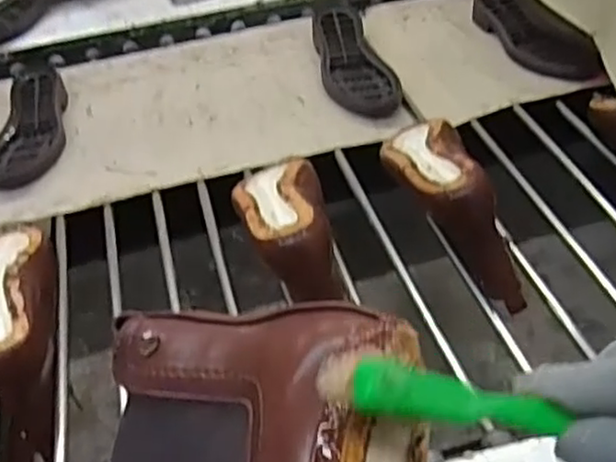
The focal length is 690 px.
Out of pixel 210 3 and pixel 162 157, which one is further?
pixel 210 3

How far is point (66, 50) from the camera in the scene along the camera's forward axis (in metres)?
1.119

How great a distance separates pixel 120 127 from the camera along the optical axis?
3.125 feet

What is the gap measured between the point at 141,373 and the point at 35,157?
0.722m

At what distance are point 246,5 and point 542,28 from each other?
47.0 cm

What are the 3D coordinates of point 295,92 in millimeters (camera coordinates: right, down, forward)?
(-17, -194, 971)

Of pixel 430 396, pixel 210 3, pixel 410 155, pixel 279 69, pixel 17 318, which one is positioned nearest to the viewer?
pixel 430 396

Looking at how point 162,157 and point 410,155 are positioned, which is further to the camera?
point 162,157

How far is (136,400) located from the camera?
0.260 metres

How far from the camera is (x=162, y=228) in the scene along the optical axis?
80.3 centimetres

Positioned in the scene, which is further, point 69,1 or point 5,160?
point 69,1

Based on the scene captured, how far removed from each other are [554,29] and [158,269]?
0.644 metres

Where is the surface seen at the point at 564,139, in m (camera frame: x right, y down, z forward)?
(0.328, -0.117, 0.876)

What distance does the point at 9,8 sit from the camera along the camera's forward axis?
1193 mm

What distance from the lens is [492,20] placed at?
103.0 centimetres

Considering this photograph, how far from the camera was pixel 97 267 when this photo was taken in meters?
0.774

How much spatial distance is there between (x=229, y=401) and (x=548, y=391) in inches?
4.05

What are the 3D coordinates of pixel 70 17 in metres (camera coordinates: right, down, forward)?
(-0.388, -0.349, 1.149)

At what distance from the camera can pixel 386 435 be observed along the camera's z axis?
0.696 ft

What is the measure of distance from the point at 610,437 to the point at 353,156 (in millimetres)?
681

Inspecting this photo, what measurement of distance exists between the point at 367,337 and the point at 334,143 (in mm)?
674

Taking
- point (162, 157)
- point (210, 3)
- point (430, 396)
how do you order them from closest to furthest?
1. point (430, 396)
2. point (162, 157)
3. point (210, 3)

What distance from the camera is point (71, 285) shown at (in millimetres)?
753
